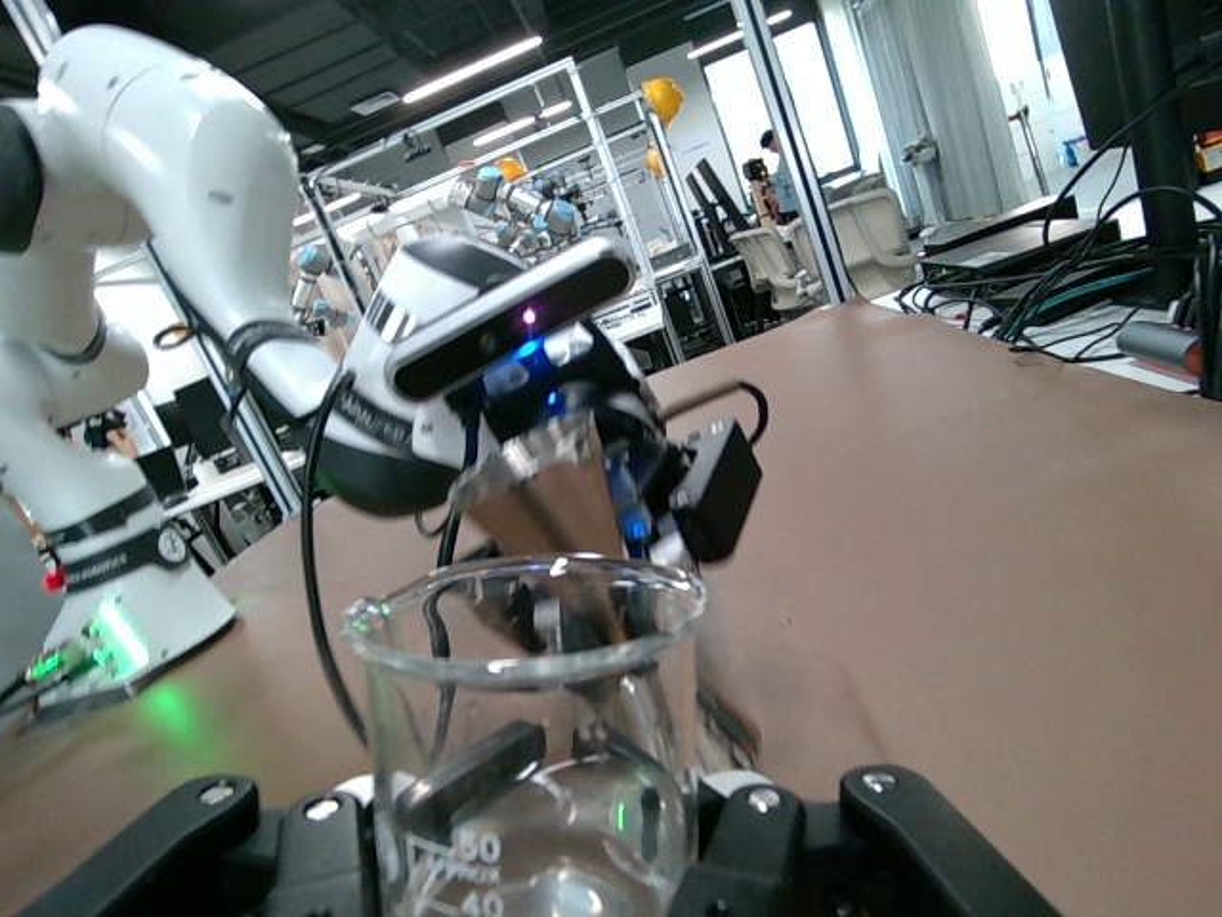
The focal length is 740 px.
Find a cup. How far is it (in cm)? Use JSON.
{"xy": [531, 717], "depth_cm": 9.7}
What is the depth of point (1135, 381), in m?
0.578
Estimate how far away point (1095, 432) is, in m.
0.523
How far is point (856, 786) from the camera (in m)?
0.104
